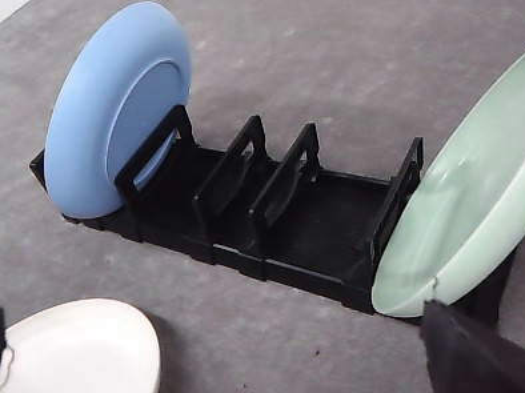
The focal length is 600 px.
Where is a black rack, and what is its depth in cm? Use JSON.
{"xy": [301, 225], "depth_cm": 50.2}
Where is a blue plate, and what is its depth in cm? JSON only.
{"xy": [129, 73], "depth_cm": 46.1}
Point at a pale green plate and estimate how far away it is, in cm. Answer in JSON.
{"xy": [500, 167], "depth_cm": 39.7}
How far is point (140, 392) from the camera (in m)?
0.435
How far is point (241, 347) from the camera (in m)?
0.448
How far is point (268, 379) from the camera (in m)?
0.424
